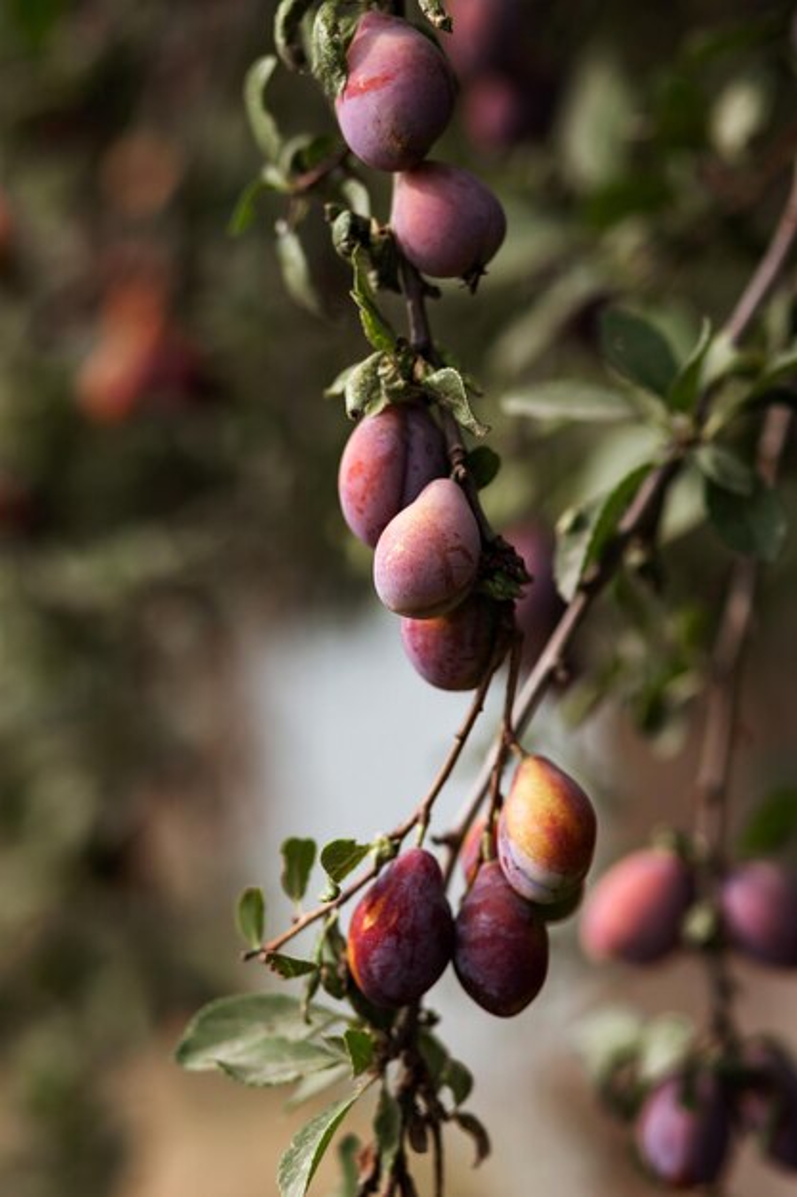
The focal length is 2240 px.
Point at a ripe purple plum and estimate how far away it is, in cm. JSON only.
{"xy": [394, 94], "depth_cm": 54.9}
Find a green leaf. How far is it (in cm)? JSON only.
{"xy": [245, 1027], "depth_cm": 63.7}
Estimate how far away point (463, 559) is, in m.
0.53
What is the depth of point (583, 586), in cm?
64.8
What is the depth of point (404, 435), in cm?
54.8
